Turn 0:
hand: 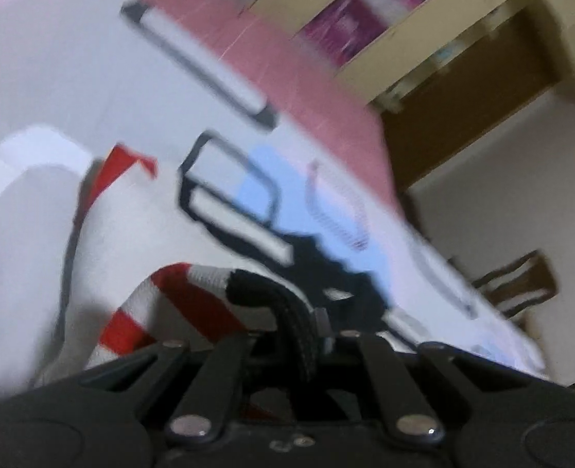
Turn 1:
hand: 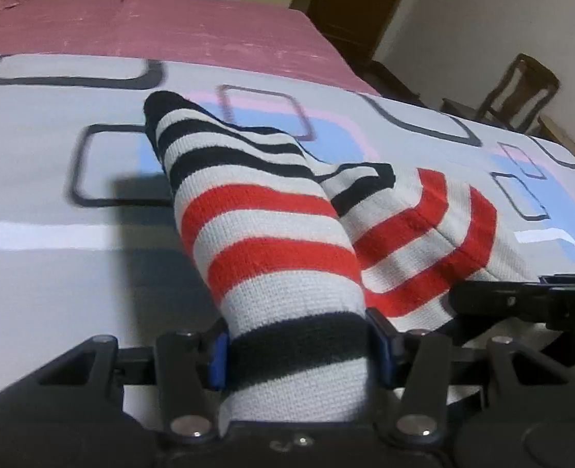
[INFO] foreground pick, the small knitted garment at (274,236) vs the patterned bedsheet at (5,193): the small knitted garment
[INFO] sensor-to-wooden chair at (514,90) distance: 215 centimeters
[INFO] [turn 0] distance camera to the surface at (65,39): 27 centimeters
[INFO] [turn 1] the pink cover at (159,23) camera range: 119 centimeters
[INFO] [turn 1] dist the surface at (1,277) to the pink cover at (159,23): 131 centimeters
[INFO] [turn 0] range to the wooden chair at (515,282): 236 centimeters
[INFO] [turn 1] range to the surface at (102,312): 20 centimeters
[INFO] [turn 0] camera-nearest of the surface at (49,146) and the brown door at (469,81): the surface at (49,146)
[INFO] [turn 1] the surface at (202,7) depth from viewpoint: 147 centimeters
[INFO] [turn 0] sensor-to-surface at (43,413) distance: 6 centimeters
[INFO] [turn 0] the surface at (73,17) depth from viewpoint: 29 centimeters
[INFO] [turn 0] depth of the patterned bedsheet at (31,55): 23 centimeters
